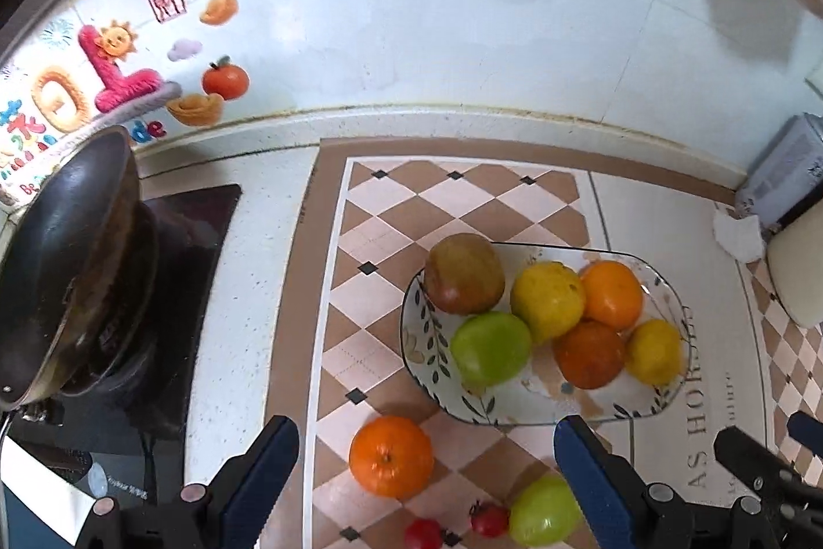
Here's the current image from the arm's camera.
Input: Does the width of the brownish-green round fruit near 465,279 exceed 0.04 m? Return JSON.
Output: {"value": true}
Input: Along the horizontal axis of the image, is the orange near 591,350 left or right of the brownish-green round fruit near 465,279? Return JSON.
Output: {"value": "right"}
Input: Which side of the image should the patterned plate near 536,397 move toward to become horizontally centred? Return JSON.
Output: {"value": "left"}
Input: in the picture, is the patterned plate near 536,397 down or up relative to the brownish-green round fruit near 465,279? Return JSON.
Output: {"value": "down"}
